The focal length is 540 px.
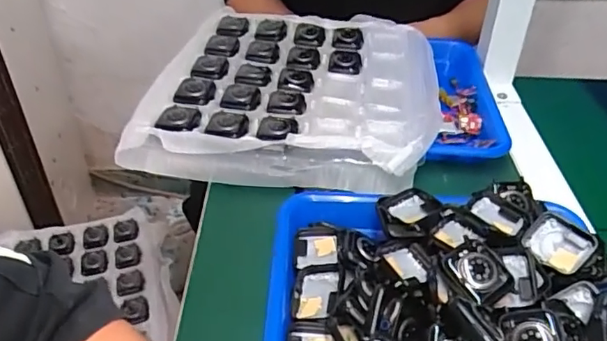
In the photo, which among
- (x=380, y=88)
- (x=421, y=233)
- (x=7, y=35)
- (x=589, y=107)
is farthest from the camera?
(x=7, y=35)

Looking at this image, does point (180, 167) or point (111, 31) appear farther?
point (111, 31)

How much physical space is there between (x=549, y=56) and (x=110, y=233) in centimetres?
111.0

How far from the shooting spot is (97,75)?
1385 millimetres

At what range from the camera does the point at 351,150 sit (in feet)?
1.552

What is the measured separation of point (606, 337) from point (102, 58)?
1.301 m

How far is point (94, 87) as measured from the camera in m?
1.392

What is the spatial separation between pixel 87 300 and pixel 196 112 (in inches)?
9.44

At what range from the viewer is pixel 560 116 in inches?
29.19

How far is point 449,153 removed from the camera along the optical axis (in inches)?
20.42

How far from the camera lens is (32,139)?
1.192 meters

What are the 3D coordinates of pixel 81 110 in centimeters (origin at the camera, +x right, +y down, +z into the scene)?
(-57.3, -15.5, 140.6)

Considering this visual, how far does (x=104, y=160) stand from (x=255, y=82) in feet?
3.356

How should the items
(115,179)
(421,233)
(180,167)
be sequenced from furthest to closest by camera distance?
(115,179) → (180,167) → (421,233)

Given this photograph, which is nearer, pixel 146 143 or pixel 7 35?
pixel 146 143

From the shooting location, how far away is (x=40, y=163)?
123.4 centimetres

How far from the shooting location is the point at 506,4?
0.596m

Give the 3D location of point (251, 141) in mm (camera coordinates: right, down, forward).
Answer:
(-47, -26, 488)

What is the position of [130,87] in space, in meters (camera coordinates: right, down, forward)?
(-0.443, -0.213, 1.397)

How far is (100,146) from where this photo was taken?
1467mm

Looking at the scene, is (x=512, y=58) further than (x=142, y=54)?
No

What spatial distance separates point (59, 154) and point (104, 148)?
0.164m

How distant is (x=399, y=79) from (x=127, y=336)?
0.409m
